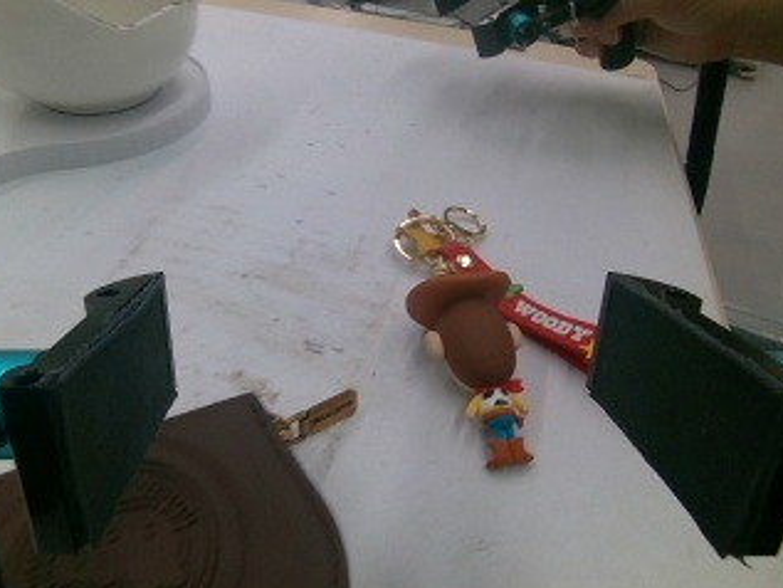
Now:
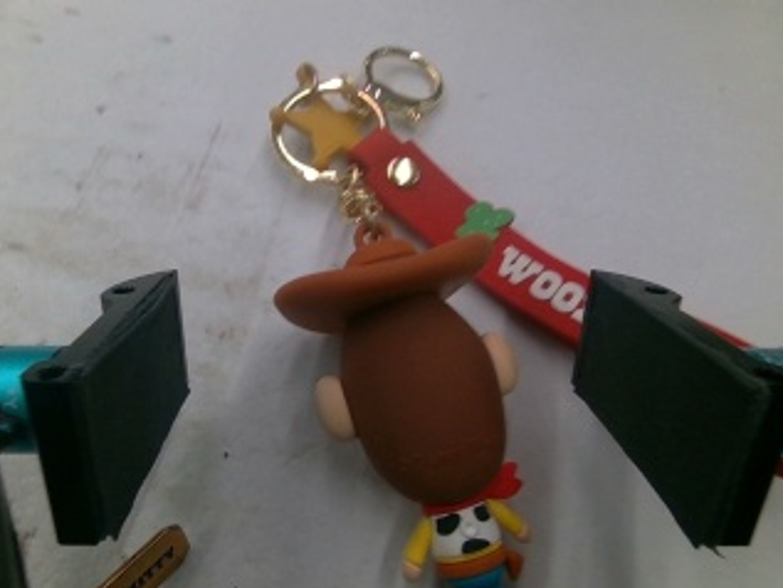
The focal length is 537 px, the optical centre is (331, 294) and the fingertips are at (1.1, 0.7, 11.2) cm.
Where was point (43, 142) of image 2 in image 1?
[270, 233]
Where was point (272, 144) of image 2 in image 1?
[392, 245]
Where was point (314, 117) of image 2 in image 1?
[418, 234]
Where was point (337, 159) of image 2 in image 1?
[429, 254]
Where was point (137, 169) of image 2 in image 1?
[321, 250]
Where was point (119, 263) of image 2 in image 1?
[315, 289]
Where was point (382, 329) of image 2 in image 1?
[459, 308]
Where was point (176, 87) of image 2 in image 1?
[340, 215]
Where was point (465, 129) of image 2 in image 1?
[498, 250]
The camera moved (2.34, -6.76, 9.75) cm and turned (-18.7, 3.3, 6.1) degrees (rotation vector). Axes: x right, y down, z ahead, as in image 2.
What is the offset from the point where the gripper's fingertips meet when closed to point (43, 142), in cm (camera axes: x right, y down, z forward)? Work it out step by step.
Same point in image 1: (270, 233)
Lens distortion: small
Without the rotation = (270, 233) rotated by (18.7, -3.3, -6.1) degrees = (214, 50)
Shift in x = 214 - 43 = 171 px
Pixels from centre = 214 - 331 = -117 px
Depth = (focal length * move right - pixels from centre * move ahead) / shift = (537 * 2.34 - (-117) * 9.75) / 171 = (1256.58 - (-1140.75)) / 171 = 2397.33 / 171 = 14.0 cm
Right of the camera = (x - centre x) * depth / focal length = (43 - 331) * 14.0 / 537 = -7.5 cm
Down from the camera = (y - centre y) * depth / focal length = (142 - 294) * 14.0 / 537 = -4.0 cm
From the fingertips = (right, down, depth) - fingertips = (-7.5, -4.0, 14.0) - (1.1, 0.7, 11.2) = (-8.6, -4.7, 2.8) cm
Between the fingers? no
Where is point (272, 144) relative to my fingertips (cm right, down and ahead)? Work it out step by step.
Same point in image 1: (392, 245)
Lens distortion: small
Without the rotation = (392, 245) rotated by (18.7, -3.3, -6.1) degrees = (349, 52)
Shift in y = 52 - 144 = -92 px
Pixels from centre = 52 - 294 = -242 px
Depth = (focal length * move down - pixels from centre * move ahead) / shift = (537 * (-6.76) - (-242) * 9.75) / (-92) = (-3630.12 - (-2359.5)) / (-92) = -1270.62 / (-92) = 13.8 cm
Right of the camera = (x - centre x) * depth / focal length = (272 - 331) * 13.8 / 537 = -1.5 cm
Down from the camera = (y - centre y) * depth / focal length = (144 - 294) * 13.8 / 537 = -3.9 cm
From the fingertips = (right, down, depth) - fingertips = (-1.5, -3.9, 13.8) - (1.1, 0.7, 11.2) = (-2.6, -4.6, 2.6) cm
Between the fingers? no
